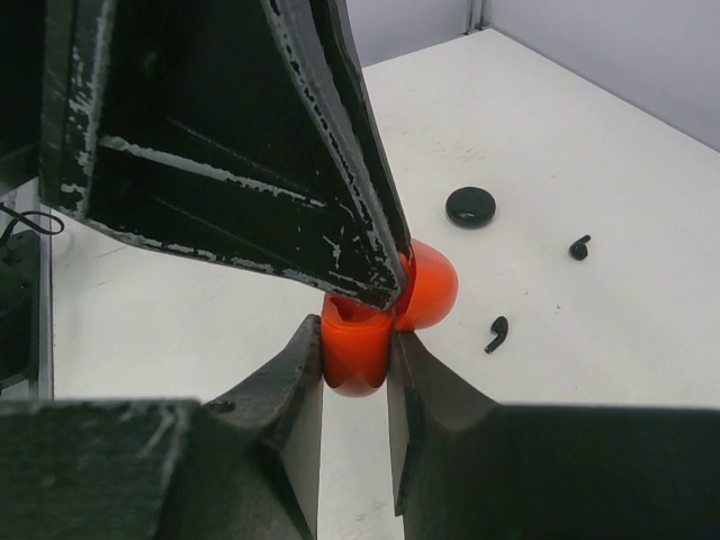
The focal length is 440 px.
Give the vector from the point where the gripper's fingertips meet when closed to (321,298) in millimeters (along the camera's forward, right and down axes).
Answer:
(249, -35, 6)

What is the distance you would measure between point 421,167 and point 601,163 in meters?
0.199

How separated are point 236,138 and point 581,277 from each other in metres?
0.370

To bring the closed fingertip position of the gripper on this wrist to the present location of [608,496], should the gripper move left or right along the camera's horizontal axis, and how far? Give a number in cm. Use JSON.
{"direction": "right", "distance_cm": 1.9}

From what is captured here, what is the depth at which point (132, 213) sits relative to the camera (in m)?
0.098

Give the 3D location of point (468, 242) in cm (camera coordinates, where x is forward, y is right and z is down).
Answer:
(42.5, 10.4, -3.0)

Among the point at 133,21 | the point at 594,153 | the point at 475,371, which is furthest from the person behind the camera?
the point at 594,153

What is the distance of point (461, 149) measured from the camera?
1.707ft

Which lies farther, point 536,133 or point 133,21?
point 536,133

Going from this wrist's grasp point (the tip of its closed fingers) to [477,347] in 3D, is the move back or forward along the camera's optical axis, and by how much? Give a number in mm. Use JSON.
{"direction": "forward", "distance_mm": 204}

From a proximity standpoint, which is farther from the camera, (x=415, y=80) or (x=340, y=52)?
(x=415, y=80)

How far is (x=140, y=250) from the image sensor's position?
1.502ft

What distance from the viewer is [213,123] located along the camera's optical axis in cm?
9.2

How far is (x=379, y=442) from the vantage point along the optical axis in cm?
31.2

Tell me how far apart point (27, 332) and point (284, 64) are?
0.433m

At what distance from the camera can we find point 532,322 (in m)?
0.364

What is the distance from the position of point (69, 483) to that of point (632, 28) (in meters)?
0.692

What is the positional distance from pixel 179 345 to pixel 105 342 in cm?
7.2

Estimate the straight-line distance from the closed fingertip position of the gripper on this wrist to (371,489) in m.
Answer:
0.192

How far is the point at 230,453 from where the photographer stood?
47mm

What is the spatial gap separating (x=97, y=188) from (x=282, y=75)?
0.149 feet

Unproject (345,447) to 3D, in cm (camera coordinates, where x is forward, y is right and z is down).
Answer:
(31.3, -1.1, 12.5)

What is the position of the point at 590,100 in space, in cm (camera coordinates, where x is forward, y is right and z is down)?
(56.4, 29.7, -22.4)

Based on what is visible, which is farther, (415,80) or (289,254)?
(415,80)

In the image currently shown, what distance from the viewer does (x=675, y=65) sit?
0.505 m

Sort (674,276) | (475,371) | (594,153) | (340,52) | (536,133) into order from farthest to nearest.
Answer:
(536,133) → (594,153) → (674,276) → (475,371) → (340,52)

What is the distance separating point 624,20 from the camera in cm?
53.9
